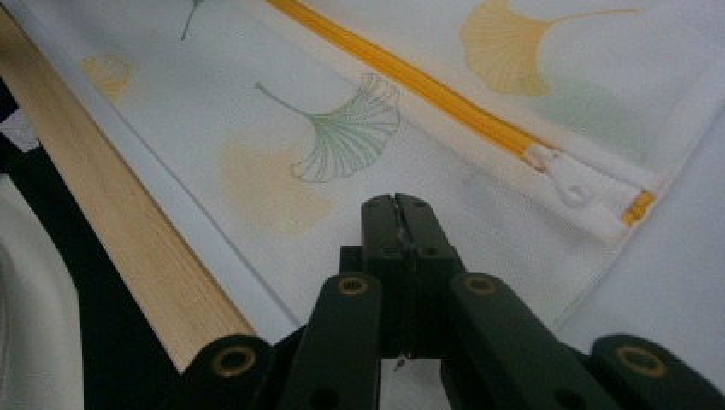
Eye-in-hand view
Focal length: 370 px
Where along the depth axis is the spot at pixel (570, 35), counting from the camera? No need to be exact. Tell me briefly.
From the viewpoint of this photo, the spot at pixel (570, 35) is 14 centimeters away.
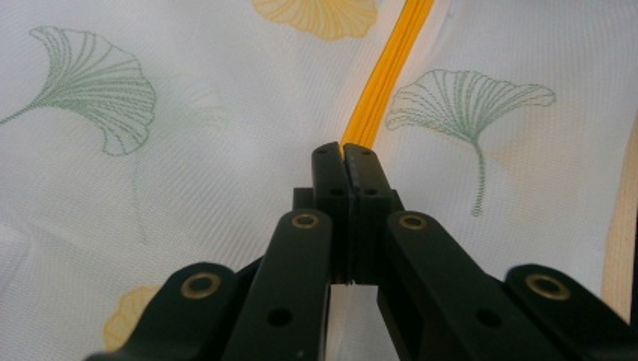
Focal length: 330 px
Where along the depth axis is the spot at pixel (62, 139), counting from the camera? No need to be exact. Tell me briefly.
From the viewpoint of this photo, the spot at pixel (62, 139) is 10 centimeters away.
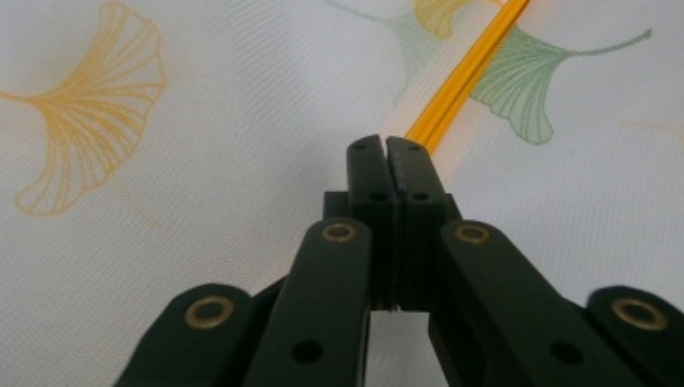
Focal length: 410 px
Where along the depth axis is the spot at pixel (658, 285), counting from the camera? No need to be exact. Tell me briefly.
From the viewpoint of this photo, the spot at pixel (658, 285) is 12 centimeters away.
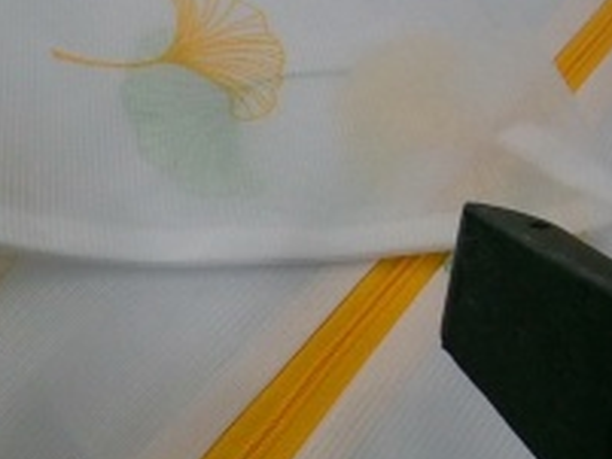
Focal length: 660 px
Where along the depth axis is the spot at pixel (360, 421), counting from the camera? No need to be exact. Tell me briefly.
From the viewpoint of this photo, the spot at pixel (360, 421) is 13 centimeters away.
